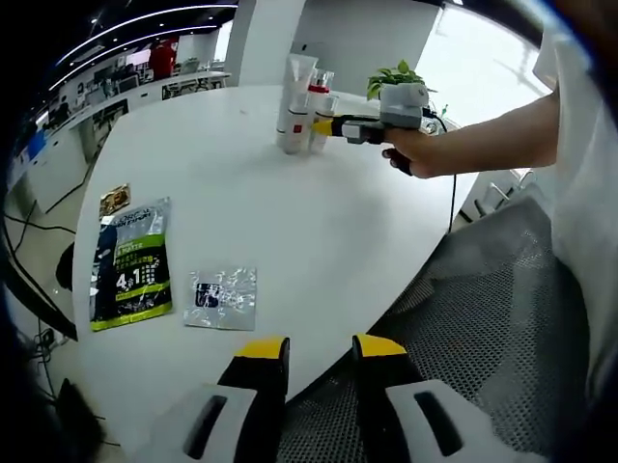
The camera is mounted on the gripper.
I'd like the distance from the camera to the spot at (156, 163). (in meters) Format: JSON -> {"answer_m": 0.256}
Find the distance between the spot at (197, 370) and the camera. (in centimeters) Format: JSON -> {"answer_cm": 11.6}
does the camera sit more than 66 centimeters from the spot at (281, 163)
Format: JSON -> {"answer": false}
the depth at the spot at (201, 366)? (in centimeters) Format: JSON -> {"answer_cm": 12.0}
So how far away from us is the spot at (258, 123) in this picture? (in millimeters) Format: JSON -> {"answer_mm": 423}
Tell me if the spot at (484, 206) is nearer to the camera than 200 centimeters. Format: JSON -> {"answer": true}
